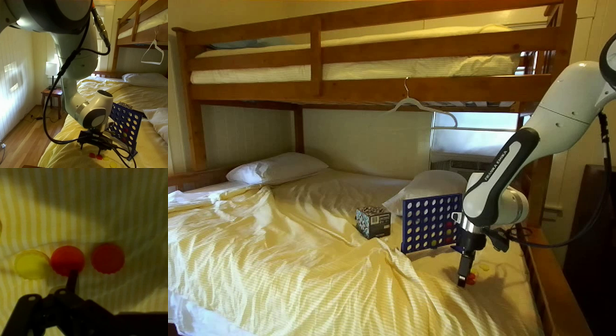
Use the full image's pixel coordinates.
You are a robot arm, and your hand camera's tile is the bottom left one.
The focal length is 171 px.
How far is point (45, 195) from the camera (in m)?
0.134
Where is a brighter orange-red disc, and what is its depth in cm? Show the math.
Pixel: (67, 259)
Edge pixels: (51, 266), (83, 254)
Size in the image = √((83 - 51)² + (266 - 254)²) = 34 px
Physical size ≈ 3.1 cm
Depth = focal length · physical size / size in the image = 171 · 3.1 / 34 = 15.6 cm
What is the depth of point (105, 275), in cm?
16.5
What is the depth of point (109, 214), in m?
0.143
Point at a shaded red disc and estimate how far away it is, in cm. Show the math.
Pixel: (108, 258)
Edge pixels: (90, 258), (124, 258)
Size in the image = 124 - 90 = 34 px
Physical size ≈ 3.0 cm
Depth = focal length · physical size / size in the image = 171 · 3.0 / 34 = 15.1 cm
